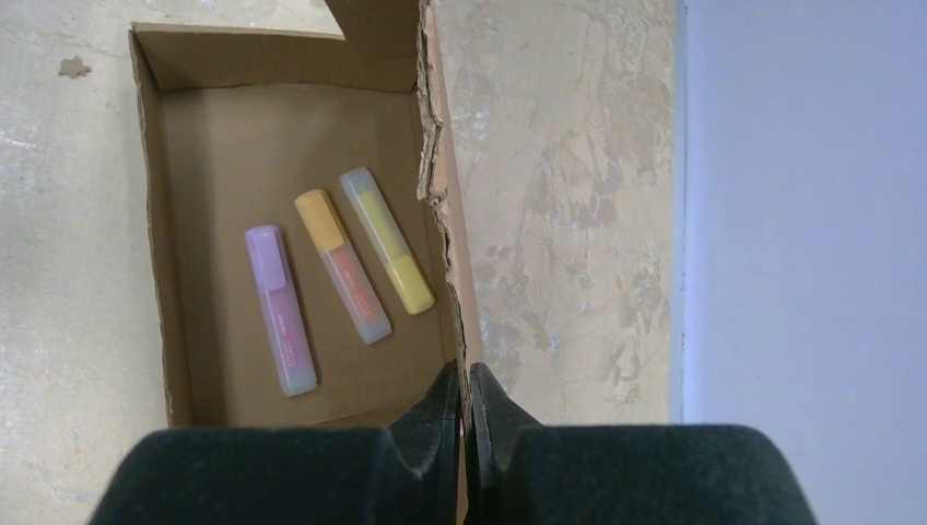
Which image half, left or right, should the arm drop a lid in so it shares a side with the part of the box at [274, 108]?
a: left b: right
a: left
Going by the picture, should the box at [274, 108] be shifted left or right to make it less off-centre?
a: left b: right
b: right
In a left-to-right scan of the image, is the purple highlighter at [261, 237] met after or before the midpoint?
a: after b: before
b: before
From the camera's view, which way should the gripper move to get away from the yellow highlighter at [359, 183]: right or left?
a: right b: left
a: right
